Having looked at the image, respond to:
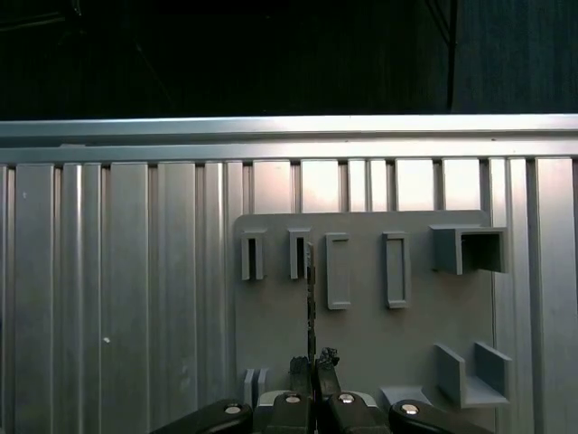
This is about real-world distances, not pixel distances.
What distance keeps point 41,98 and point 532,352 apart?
1401mm

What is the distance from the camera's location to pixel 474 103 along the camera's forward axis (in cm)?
115.8

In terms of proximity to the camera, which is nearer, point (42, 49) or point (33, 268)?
point (33, 268)

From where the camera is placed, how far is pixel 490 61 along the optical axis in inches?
45.97

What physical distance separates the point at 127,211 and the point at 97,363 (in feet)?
0.418

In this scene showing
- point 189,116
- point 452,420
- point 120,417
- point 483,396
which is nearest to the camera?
point 452,420

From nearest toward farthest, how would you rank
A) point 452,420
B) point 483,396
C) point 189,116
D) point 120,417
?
1. point 452,420
2. point 483,396
3. point 120,417
4. point 189,116

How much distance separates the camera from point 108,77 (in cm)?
113.9

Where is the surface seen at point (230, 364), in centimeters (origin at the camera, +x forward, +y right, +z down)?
(29.1, -4.7, 11.7)

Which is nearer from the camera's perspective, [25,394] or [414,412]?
[414,412]

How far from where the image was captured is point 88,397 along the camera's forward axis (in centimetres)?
29.2

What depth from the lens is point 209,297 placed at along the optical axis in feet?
0.959

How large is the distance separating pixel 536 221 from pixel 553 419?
163 millimetres

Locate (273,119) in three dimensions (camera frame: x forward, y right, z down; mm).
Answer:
(297, -12, -85)

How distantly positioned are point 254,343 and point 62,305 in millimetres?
161

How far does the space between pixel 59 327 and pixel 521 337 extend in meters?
0.382

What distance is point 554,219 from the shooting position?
11.72 inches

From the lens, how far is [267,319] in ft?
0.944

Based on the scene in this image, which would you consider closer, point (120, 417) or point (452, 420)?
point (452, 420)

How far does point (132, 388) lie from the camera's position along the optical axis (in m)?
0.292

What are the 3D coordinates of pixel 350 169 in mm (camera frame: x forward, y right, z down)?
(298, 52, -43)

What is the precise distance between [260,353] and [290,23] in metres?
1.146

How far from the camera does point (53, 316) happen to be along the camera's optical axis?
29.2cm
